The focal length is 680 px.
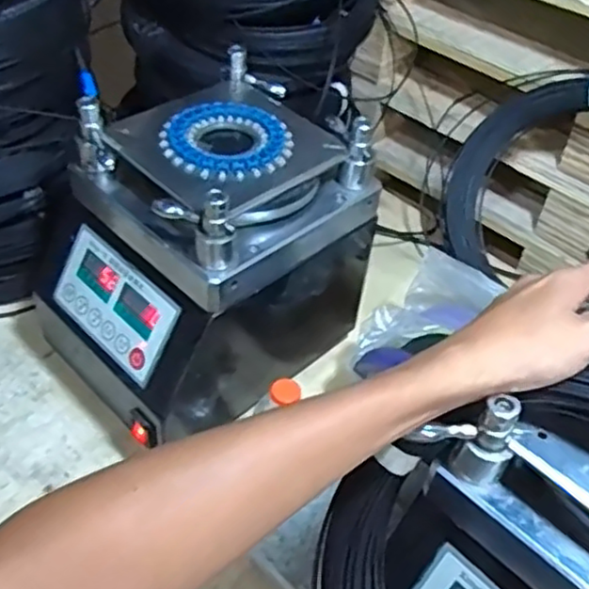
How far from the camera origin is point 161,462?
13.17 inches

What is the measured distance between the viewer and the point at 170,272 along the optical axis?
1.914 ft

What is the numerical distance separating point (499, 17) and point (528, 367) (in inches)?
31.53

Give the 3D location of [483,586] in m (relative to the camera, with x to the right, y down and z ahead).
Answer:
(0.124, 0.193, 0.446)

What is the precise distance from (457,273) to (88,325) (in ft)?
1.246

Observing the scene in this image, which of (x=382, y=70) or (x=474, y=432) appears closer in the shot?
(x=474, y=432)

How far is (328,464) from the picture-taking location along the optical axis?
14.24 inches

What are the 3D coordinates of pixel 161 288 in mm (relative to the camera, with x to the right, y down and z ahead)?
(-117, -5, 599)

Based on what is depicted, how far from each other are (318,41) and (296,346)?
0.390m

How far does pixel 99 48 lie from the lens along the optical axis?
3.815 ft

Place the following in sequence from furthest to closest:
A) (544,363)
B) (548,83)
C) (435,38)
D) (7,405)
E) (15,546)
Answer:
(435,38), (548,83), (7,405), (544,363), (15,546)

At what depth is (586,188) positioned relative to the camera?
94.6cm

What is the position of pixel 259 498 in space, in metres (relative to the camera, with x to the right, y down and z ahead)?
(-0.018, 0.101, 0.338)

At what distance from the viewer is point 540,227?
101.9 cm

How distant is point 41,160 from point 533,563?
0.594m

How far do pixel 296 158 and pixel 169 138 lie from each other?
116mm

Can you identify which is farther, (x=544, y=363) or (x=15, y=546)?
(x=544, y=363)

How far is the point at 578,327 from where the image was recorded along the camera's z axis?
40.1cm

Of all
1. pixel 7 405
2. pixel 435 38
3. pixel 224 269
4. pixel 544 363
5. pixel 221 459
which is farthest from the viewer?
pixel 435 38

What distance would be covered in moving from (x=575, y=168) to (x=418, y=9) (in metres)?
0.334

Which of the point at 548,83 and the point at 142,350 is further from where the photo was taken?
the point at 548,83

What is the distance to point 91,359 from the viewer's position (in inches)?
30.72

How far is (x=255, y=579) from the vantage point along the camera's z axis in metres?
0.607
